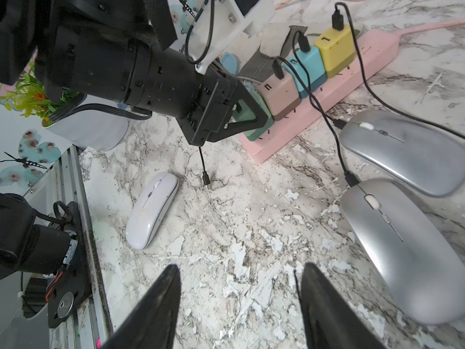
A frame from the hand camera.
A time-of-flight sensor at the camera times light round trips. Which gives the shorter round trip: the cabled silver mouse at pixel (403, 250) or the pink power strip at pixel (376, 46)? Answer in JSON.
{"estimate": "the cabled silver mouse"}
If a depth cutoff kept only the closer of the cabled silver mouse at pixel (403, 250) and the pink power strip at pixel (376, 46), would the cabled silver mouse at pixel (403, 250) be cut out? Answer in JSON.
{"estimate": "no"}
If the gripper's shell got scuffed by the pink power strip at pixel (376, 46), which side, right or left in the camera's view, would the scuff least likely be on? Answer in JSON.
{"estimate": "left"}
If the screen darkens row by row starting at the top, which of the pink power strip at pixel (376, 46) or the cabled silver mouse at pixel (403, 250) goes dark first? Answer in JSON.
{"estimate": "the pink power strip"}
